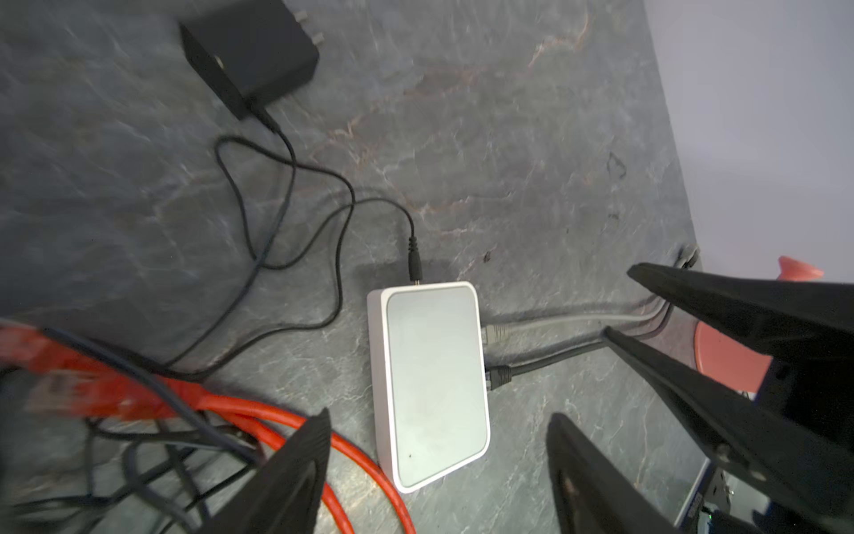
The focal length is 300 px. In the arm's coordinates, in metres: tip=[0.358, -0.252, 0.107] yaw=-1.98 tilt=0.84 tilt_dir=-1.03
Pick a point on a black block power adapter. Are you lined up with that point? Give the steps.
Black block power adapter: pixel (250, 50)
Going straight down, the gripper lands at: (340, 387)
Error right in the picture ≈ -0.059 m
Error up in the picture ≈ 0.150 m
Picture right, in the arm's axes = (cos(yaw), sin(yaw)) = (cos(-1.98), sin(-1.98)) = (-0.398, -0.917)
Picture up, in the arm's axes = (-sin(yaw), cos(yaw)) = (0.917, -0.398)
Move = error right × picture right + error up × picture up = -0.059 × (-0.398, -0.917) + 0.150 × (0.917, -0.398) = (0.161, -0.006) m
New position = tip + move = (0.358, -0.252) + (0.161, -0.006) = (0.519, -0.258) m
Distance to move = √(0.161² + (-0.006)²) = 0.161 m
Lined up (within 0.02 m)? 0.161 ≥ 0.02, so no
